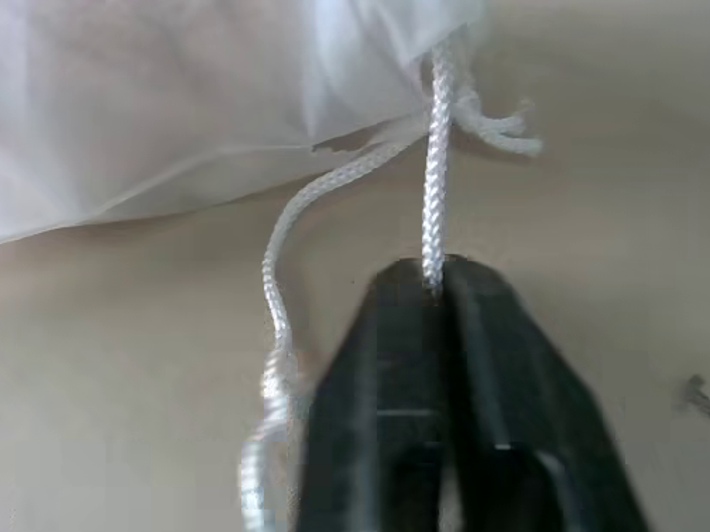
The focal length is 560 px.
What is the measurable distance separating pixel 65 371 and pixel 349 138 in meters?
0.071

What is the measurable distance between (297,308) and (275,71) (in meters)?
0.045

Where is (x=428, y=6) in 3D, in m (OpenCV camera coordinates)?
(0.013, -0.046, 0.096)

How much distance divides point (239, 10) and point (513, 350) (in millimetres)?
73

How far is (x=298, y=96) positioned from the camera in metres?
0.110

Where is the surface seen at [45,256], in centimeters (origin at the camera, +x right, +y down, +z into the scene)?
(-6.2, -0.2, 11.5)

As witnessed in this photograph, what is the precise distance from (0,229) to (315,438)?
0.080 meters

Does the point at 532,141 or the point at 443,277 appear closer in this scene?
the point at 443,277

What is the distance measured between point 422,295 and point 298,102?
51 millimetres

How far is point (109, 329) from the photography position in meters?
0.105

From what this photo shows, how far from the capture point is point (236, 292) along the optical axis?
10.6 cm

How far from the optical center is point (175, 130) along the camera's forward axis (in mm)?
105

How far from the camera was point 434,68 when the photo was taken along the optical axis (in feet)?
0.341

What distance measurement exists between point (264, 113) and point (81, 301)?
0.051 m

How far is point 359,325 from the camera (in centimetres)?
7.8

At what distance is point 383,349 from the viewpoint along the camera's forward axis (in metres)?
0.071

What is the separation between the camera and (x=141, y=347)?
10.1cm

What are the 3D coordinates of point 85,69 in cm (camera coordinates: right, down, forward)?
(-4.5, -3.3, 9.2)

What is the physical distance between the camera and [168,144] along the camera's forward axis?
106 mm
